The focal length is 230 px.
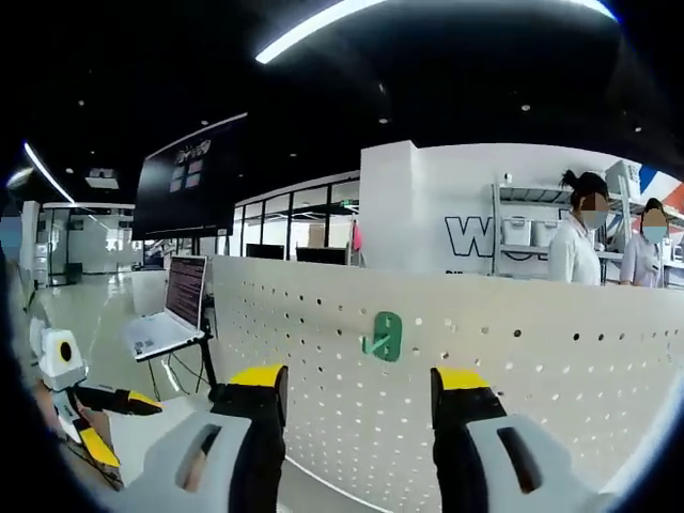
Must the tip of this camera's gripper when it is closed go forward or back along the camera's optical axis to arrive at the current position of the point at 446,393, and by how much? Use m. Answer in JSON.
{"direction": "back", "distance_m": 0.052}

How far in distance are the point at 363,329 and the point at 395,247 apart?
249.9 centimetres

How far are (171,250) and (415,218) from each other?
4.273m

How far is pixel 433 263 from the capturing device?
2.606 m

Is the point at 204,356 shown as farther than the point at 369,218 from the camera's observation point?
No

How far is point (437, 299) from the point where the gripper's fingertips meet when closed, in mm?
65

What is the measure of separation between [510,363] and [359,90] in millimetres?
2551

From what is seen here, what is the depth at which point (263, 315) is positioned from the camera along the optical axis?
281mm

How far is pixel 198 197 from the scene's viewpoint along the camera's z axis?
50.3 cm

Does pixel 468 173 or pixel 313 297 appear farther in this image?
pixel 468 173

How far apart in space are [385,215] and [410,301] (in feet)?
8.586

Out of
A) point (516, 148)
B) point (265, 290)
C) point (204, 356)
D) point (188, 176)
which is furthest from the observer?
point (516, 148)

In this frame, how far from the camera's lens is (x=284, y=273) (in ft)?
0.825

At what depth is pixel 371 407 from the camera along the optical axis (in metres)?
0.192

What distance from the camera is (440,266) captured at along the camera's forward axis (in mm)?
2556

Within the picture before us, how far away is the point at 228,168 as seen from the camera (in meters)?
0.488

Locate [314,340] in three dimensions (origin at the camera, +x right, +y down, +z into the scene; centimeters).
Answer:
(-4.3, 8.3, 22.9)

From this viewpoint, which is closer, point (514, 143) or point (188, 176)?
point (188, 176)

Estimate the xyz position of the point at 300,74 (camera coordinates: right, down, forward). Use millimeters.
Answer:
(-531, -1852, 1604)

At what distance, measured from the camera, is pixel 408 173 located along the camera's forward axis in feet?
8.239

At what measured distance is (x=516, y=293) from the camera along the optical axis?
126 millimetres

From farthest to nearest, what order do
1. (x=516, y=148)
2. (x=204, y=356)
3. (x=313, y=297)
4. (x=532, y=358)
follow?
1. (x=516, y=148)
2. (x=204, y=356)
3. (x=313, y=297)
4. (x=532, y=358)

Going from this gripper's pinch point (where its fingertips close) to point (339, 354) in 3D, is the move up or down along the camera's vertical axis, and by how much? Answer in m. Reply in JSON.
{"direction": "down", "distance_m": 0.036}

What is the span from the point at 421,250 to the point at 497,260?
3.486ft

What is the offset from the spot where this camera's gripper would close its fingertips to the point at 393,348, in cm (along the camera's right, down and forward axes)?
(2.1, 1.7, 5.1)

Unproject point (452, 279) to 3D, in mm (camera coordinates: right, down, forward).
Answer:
(70, 12, 153)

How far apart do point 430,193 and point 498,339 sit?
2750 millimetres
